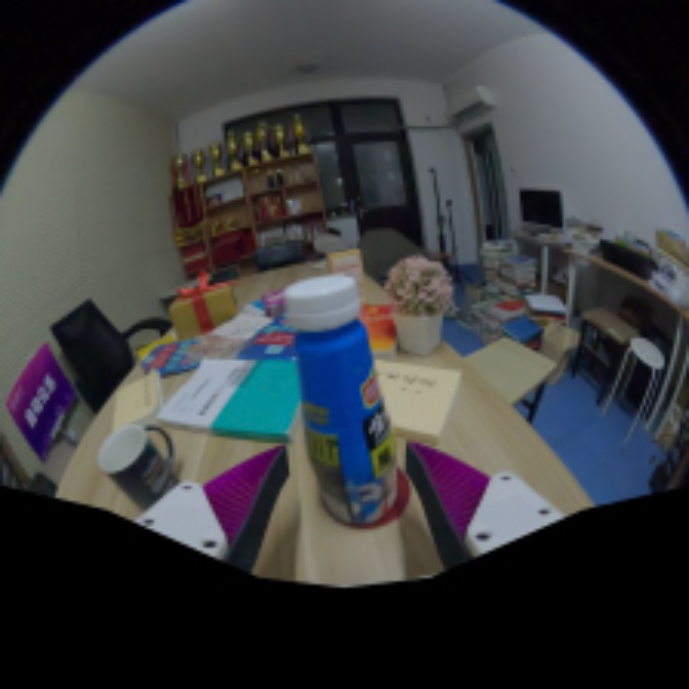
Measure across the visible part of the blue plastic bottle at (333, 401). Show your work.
True size ≈ 4.9 cm
Endpoints: (301, 408), (380, 392)
Size in pixels = √((380 - 301)² + (408 - 392)²) = 81 px
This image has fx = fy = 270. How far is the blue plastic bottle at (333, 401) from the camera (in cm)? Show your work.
Depth = focal length × true size / size in pixels = 270 × 4.9 / 81 = 16.3 cm
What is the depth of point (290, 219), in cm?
291.5
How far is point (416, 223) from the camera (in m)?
3.148
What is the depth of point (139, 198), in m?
1.736
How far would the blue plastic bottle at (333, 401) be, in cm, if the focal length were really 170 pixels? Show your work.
Depth = focal length × true size / size in pixels = 170 × 4.9 / 81 = 10.3 cm
